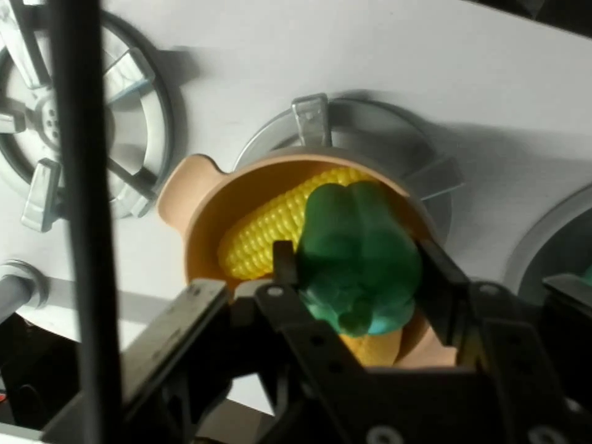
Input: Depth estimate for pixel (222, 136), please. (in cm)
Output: About 27.0 centimetres
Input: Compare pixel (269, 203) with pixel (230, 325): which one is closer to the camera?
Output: Pixel (230, 325)
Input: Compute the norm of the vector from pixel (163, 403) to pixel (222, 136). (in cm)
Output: About 20.3 centimetres
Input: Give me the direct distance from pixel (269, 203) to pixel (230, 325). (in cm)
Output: About 11.5 centimetres
